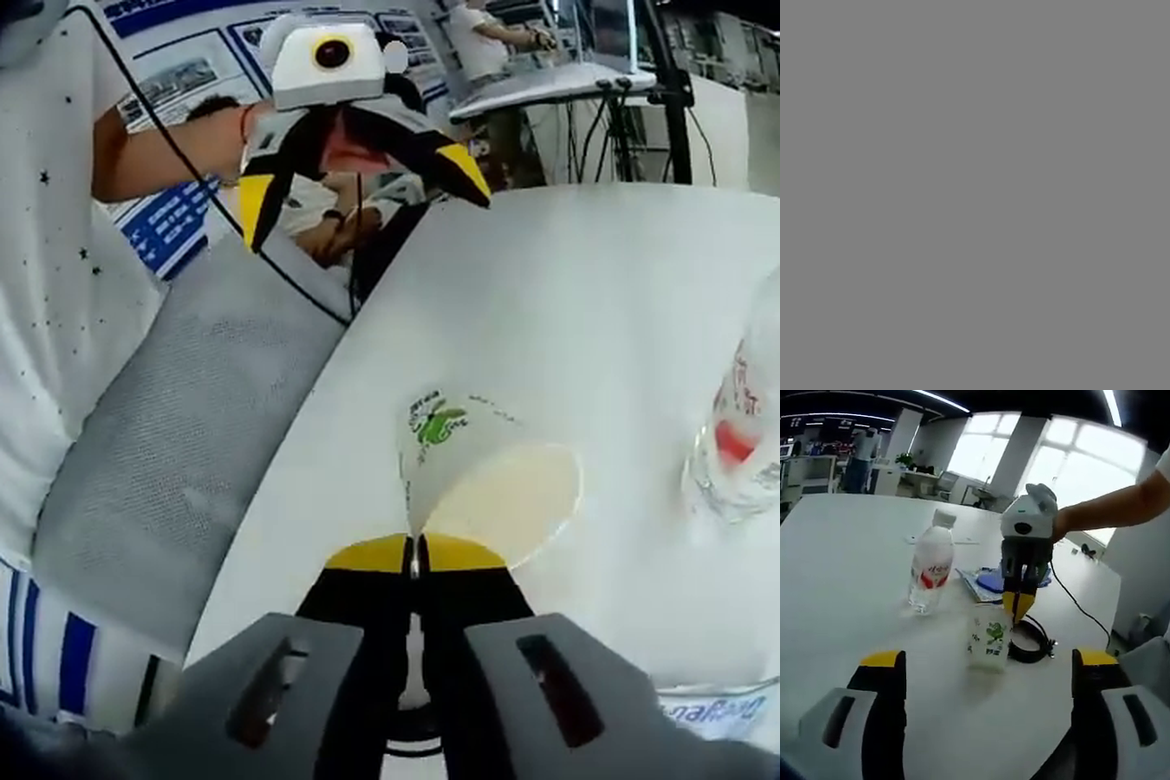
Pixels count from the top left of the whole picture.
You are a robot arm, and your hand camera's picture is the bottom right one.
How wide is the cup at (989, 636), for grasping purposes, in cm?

That'd be about 5.2 cm.

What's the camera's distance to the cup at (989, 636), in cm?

21.9 cm from the camera.

